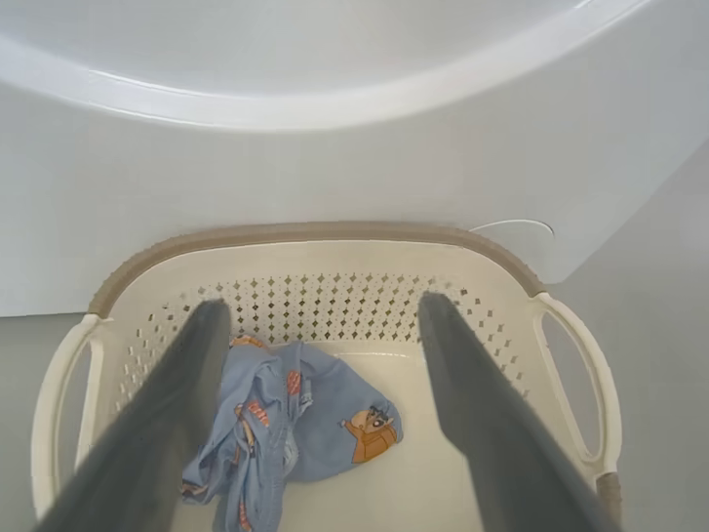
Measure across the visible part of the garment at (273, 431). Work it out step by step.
True span ≈ 16.0 cm
Edges: (194, 504), (347, 364)
Apparent span = sqrt((347 - 194)^2 + (504 - 364)^2) = 207 px
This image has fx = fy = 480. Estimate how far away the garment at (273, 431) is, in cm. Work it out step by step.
Depth = focal length * true span / apparent span = 480 * 16.0 / 207 = 37.1 cm
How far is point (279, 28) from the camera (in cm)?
23.4
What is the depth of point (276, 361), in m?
0.332
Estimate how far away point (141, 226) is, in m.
0.315
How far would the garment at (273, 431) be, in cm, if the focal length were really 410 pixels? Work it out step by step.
Depth = focal length * true span / apparent span = 410 * 16.0 / 207 = 31.7 cm
